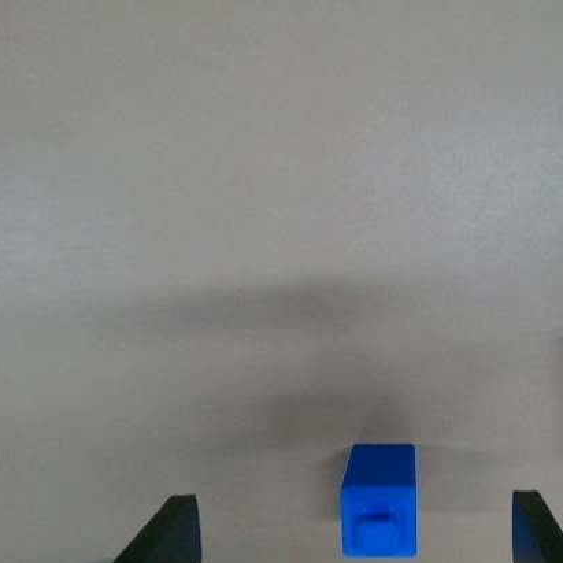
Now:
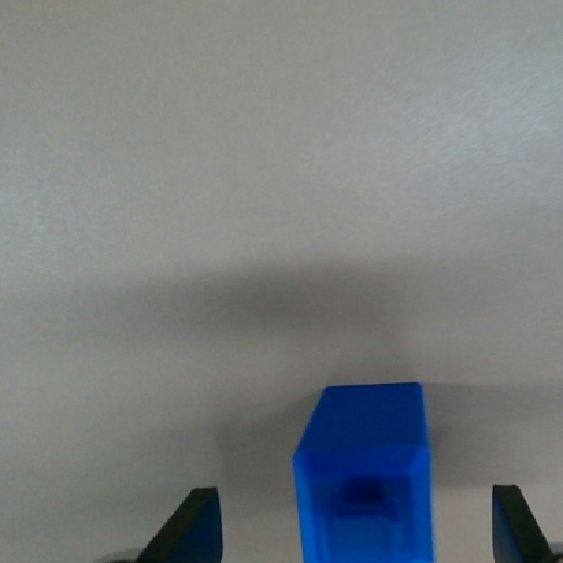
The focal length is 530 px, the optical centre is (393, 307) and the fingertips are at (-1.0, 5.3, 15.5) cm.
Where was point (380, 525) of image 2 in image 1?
[388, 529]
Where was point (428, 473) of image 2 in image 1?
[415, 499]
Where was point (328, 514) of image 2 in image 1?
[359, 520]
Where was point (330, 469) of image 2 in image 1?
[364, 493]
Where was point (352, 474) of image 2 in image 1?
[374, 501]
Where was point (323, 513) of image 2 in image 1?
[357, 519]
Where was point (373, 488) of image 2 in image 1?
[386, 504]
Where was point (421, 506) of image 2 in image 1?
[411, 515]
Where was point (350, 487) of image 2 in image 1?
[372, 507]
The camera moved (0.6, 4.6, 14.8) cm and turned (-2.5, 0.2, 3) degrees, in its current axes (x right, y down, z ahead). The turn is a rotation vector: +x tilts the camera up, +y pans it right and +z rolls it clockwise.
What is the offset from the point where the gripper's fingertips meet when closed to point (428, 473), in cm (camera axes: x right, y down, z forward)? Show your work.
Same point in image 1: (415, 499)
Lens distortion: small
With the camera's turn undone = (415, 499) rotated by (2.5, -0.2, -3) degrees = (422, 472)
Disparity in x = 422 − 428 = -6 px, too small to triangulate
Depth ≈ 16.9 cm
Right of the camera = (x − centre x) × depth / focal length = (428 − 393) × 16.9 / 530 = 1.1 cm
Down from the camera = (y − centre y) × depth / focal length = (473 − 307) × 16.9 / 530 = 5.3 cm
Offset = (right, down, depth) − fingertips = (1.1, 5.3, 16.9) − (-1.0, 5.3, 15.5) = (2.1, 0.0, 1.4) cm
Would the fingertips close on that exact spot? maybe
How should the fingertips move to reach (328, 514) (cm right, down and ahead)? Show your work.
Same point in image 1: (359, 520)
Lens distortion: small
With the camera's turn undone = (359, 520) rotated by (2.5, -0.2, -3) degrees = (368, 495)
Disparity in x = 368 − 328 = 40 px
Pixels from centre = 368 − 393 = -25 px
Depth = (focal length × move right − pixels from centre × move ahead) / disparity = (530 × 0.6 − (-25) × 14.8) / 40 = (318 − (-370)) / 40 = 688 / 40 = 17.2 cm
Right of the camera = (x − centre x) × depth / focal length = (328 − 393) × 17.2 / 530 = -2.1 cm
Down from the camera = (y − centre y) × depth / focal length = (514 − 307) × 17.2 / 530 = 6.7 cm
Offset = (right, down, depth) − fingertips = (-2.1, 6.7, 17.2) − (-1.0, 5.3, 15.5) = (-1.1, 1.4, 1.7) cm
Would the fingertips close on that exact spot? no
